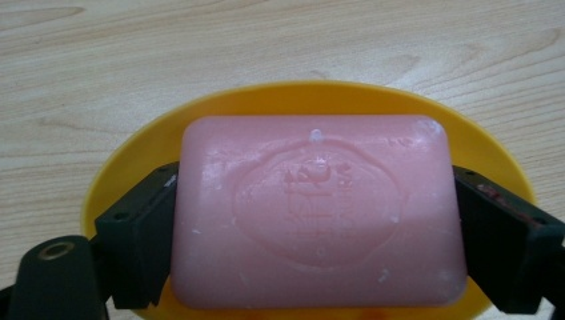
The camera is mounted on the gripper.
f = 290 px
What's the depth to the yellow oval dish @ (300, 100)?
7.9 centimetres

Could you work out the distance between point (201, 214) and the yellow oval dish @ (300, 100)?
3.9 centimetres

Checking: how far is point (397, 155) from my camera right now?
7.5 centimetres

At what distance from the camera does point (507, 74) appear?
15.5 centimetres

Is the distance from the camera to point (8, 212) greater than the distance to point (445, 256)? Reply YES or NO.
YES

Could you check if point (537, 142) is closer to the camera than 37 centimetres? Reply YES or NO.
YES

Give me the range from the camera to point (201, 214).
7.2 centimetres

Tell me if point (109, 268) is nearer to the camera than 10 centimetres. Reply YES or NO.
YES

